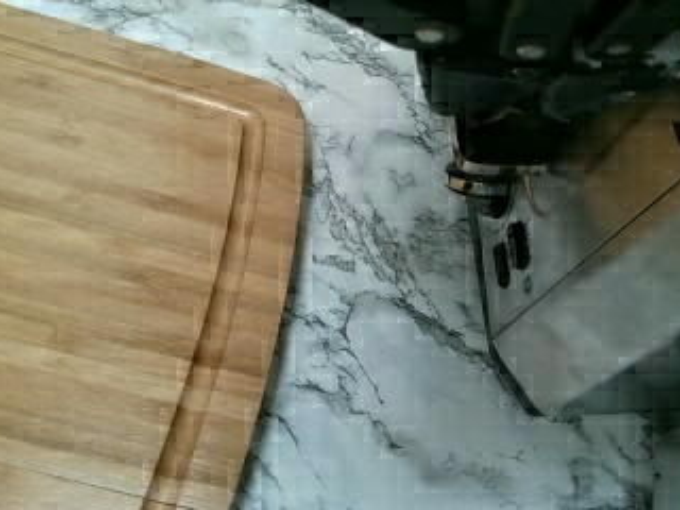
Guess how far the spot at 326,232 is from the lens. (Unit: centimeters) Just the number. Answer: 27.3
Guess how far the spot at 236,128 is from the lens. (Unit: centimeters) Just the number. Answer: 26.6
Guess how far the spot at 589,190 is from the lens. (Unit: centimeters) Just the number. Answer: 16.8
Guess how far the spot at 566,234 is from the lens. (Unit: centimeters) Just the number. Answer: 18.0
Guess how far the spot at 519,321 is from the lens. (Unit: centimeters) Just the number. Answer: 21.0
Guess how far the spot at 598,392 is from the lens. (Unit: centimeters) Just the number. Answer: 19.7
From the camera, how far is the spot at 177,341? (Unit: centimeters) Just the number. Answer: 22.9
